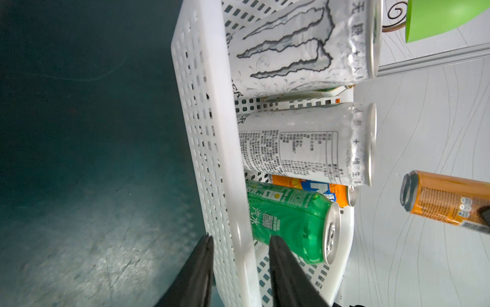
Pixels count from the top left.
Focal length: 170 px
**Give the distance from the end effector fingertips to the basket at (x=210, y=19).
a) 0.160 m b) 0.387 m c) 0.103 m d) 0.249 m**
c

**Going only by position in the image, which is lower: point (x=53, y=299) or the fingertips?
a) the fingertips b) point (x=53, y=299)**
b

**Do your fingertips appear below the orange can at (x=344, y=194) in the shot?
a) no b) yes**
b

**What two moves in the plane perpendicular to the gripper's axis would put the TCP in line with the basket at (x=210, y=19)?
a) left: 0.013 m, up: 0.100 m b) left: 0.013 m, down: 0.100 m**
a

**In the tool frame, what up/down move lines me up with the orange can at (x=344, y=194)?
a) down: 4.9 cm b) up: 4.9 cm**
a

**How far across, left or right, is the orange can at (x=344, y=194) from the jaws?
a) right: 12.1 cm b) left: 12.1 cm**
a

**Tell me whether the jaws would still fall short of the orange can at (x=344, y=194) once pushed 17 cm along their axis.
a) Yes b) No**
b

